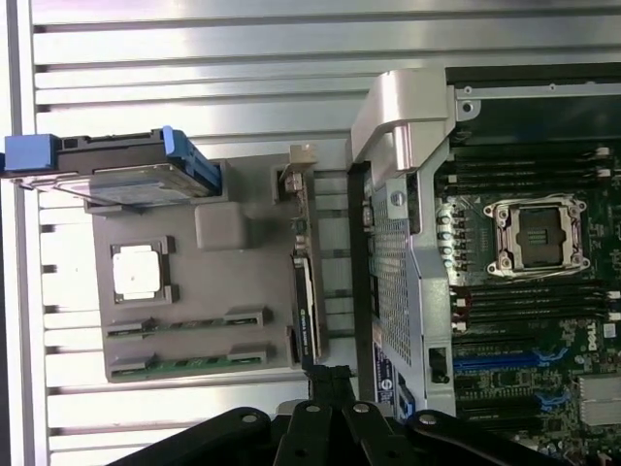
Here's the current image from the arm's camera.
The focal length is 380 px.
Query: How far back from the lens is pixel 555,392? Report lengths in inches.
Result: Roughly 14.4 in from the viewpoint.
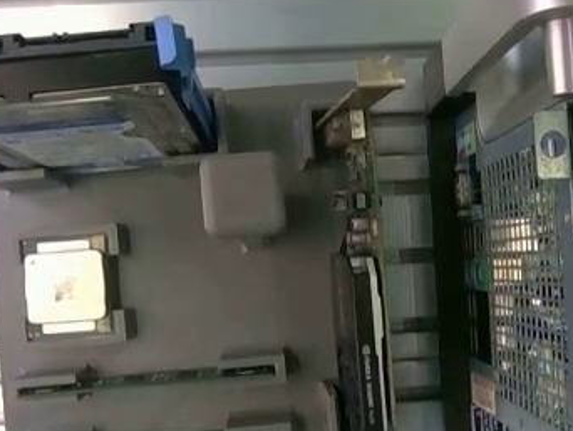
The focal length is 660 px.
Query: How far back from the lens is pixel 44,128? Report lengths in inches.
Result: Roughly 10.4 in from the viewpoint.
